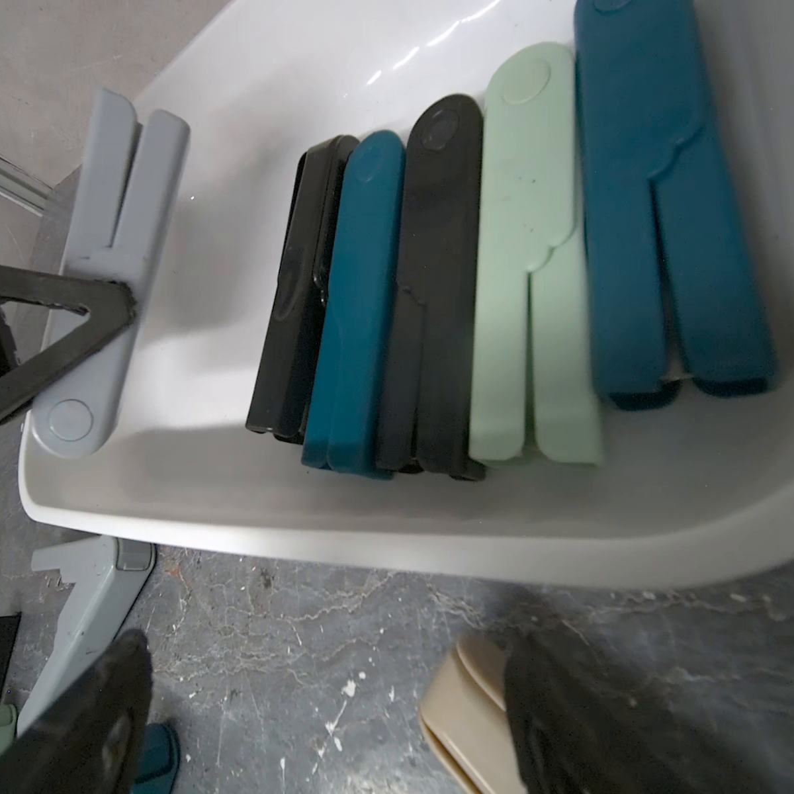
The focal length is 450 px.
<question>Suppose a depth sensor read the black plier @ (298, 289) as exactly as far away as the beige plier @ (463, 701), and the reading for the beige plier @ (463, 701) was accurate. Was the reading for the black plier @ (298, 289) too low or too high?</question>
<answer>too low</answer>
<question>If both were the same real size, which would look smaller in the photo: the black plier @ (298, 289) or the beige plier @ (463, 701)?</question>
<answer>the black plier</answer>
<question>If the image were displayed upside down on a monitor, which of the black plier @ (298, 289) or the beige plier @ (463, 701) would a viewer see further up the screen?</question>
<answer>the beige plier</answer>
